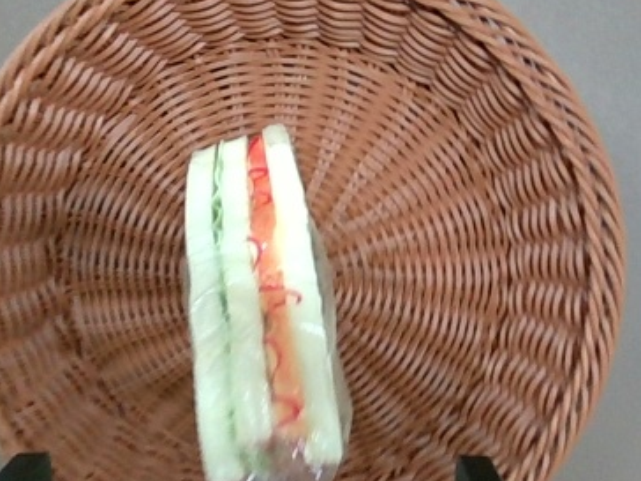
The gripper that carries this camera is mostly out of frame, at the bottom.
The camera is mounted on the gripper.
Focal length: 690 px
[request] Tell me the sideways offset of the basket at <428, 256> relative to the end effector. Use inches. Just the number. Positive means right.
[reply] +2.8
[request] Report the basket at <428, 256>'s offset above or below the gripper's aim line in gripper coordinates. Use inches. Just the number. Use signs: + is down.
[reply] -0.8
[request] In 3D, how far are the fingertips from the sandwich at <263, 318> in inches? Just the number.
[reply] 3.3
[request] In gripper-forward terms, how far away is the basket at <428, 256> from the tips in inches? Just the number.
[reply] 6.6
